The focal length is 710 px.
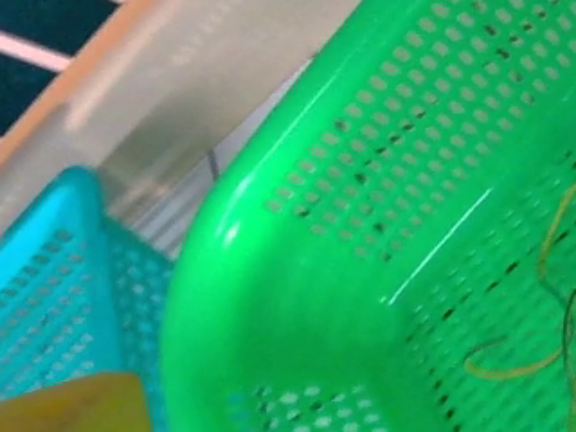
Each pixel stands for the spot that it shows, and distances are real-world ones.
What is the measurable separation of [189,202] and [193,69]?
9.5 cm

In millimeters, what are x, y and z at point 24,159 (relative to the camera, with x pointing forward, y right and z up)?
(457, -159, 36)

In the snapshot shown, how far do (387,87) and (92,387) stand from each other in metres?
0.20

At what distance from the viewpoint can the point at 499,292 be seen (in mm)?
288

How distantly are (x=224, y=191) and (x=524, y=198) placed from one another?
0.12 m

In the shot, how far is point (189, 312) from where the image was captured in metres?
0.29

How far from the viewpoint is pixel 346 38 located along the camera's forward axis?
0.26 metres

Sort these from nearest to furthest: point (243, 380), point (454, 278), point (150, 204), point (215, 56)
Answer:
point (243, 380)
point (454, 278)
point (215, 56)
point (150, 204)

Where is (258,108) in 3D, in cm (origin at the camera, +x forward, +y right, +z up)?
(45.8, -1.8, 6.9)

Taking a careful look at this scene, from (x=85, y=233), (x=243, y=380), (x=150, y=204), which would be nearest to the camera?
(x=243, y=380)

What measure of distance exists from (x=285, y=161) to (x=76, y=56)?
185 millimetres

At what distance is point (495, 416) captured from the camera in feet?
0.91

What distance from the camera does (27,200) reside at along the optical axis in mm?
484

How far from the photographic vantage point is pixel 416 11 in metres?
0.25

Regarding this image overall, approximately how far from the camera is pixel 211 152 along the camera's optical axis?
0.48 m

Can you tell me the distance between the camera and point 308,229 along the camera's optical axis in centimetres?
29.8

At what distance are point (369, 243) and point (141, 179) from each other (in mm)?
224

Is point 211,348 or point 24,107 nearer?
point 211,348

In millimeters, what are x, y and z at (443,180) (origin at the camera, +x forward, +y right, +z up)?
(301, 67, 15)

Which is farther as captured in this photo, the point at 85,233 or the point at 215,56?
the point at 215,56

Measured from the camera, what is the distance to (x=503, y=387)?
0.28 m

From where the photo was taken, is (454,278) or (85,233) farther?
(85,233)

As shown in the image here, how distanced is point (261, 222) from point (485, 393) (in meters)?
0.11
